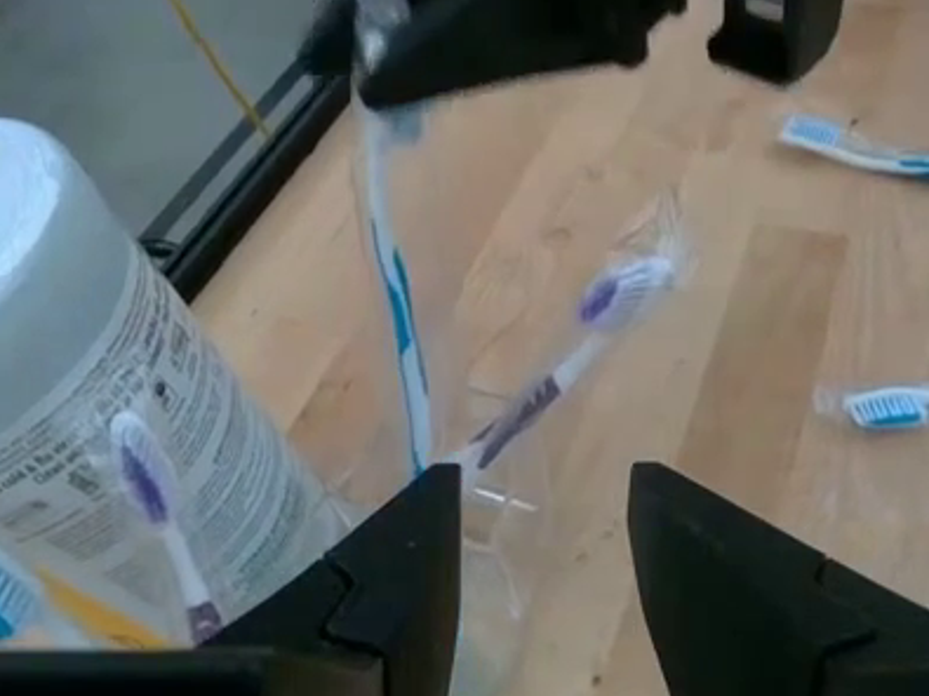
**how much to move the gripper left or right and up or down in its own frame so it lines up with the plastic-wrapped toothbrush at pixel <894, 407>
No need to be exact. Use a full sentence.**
The in-plane displacement from the gripper axis to the plastic-wrapped toothbrush at pixel <894, 407> amounts to 17 cm to the right and 8 cm down.

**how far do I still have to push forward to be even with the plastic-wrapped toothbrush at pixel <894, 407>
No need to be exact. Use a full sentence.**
Moving straight along its axis, the tool tip reaches the level of the plastic-wrapped toothbrush at pixel <894, 407> after 20 cm.

